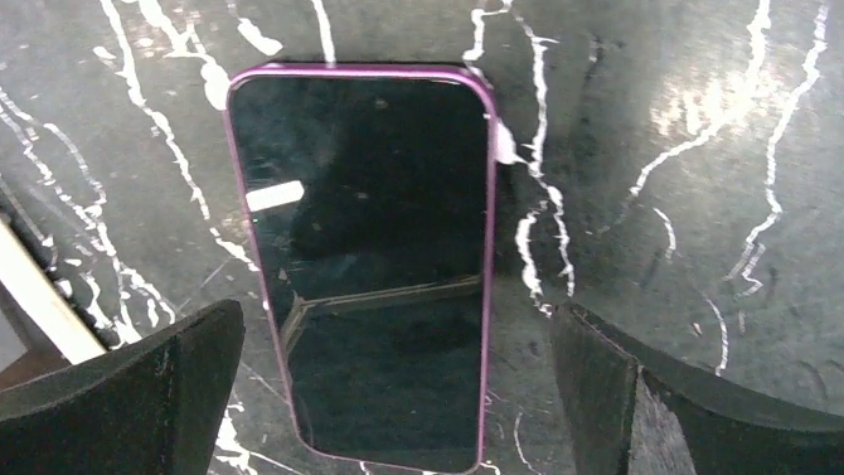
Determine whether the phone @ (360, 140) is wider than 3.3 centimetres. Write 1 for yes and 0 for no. 1
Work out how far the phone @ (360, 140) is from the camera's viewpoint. around 14.1 centimetres
